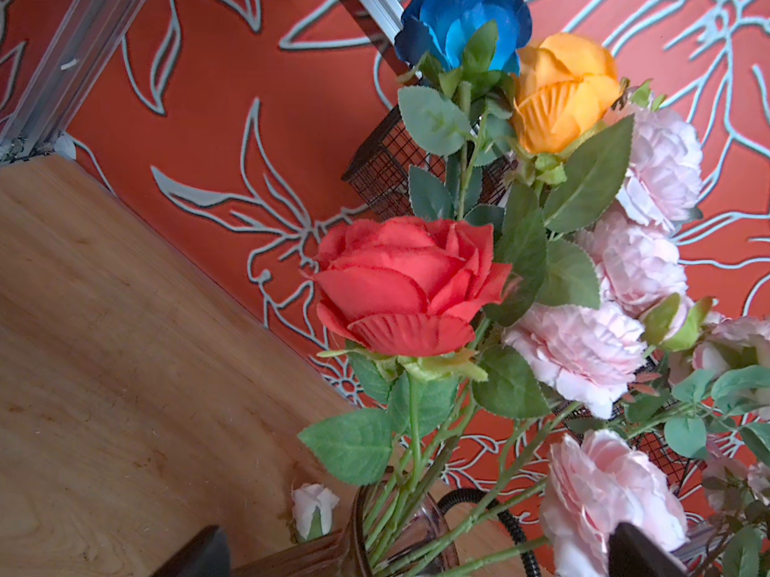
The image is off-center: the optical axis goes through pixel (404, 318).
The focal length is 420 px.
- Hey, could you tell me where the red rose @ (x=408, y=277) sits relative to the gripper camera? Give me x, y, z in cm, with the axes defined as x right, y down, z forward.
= (-0.3, -1.1, 15.1)
